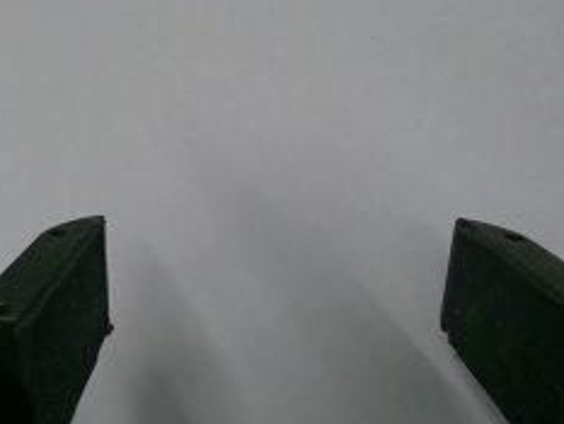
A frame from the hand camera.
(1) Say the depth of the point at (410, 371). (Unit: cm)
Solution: Maybe 11.4 centimetres.
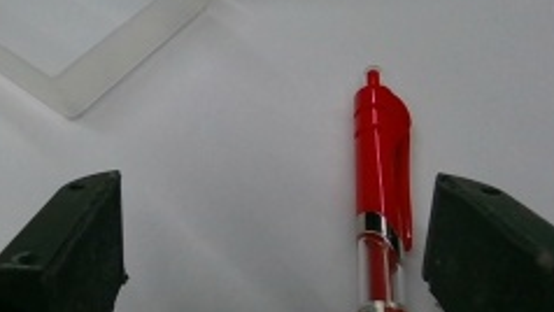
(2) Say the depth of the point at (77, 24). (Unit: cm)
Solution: Maybe 17.9 centimetres.
